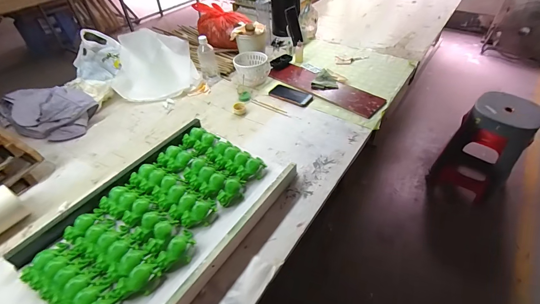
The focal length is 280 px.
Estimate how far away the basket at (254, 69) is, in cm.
114.6
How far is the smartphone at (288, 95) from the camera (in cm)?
108.0
